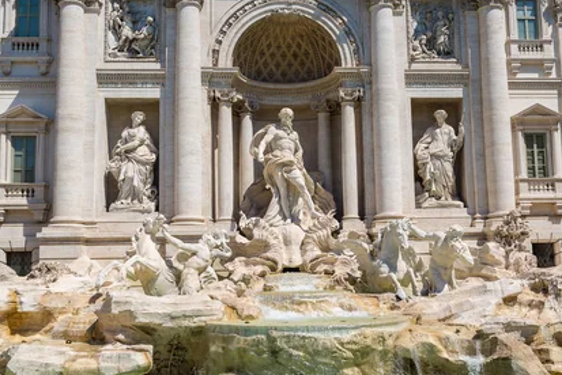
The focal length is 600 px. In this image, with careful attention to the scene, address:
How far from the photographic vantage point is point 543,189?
20.0 meters

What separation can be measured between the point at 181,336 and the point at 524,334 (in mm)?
7055

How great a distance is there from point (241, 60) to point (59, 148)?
689 centimetres

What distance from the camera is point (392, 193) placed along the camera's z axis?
19.0 metres

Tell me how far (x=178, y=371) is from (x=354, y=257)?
661 cm

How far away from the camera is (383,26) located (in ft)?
65.1

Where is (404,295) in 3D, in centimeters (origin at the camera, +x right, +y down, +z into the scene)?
(300, 262, 1434)

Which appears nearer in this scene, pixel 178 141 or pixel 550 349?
pixel 550 349

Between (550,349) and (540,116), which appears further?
(540,116)

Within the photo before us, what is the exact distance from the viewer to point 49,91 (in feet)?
65.8

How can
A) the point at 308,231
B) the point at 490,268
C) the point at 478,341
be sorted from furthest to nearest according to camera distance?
the point at 308,231
the point at 490,268
the point at 478,341

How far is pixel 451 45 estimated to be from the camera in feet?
67.8

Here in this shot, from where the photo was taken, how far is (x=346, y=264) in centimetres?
1704

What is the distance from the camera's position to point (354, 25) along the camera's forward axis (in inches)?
803

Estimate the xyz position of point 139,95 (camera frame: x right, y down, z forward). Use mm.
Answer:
(-4661, -3025, 19830)

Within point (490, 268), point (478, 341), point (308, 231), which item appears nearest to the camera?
point (478, 341)

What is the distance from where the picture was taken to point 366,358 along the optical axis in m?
11.1

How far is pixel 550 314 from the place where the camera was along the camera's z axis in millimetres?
13017

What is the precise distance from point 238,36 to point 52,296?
10710 millimetres

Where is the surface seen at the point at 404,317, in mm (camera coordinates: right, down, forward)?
(2619, 2748, 12512)

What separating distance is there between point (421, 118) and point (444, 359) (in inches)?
445

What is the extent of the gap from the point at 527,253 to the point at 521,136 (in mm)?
4684

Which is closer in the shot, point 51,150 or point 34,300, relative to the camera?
point 34,300
